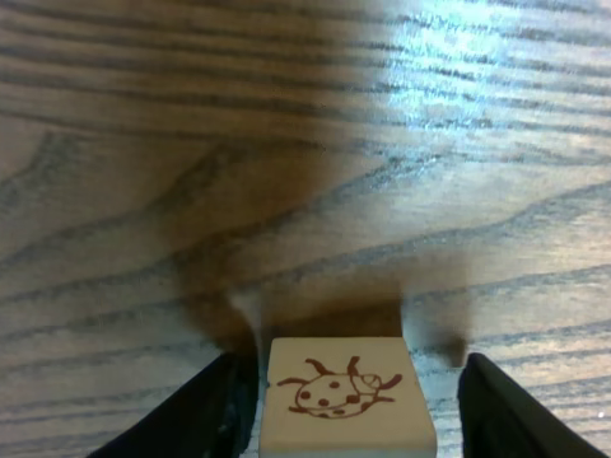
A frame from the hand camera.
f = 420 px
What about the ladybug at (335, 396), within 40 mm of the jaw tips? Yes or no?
Yes
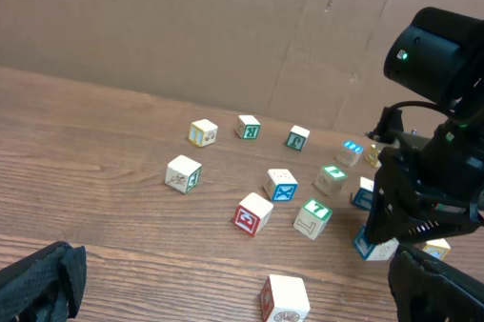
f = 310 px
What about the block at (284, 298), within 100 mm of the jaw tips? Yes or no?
No
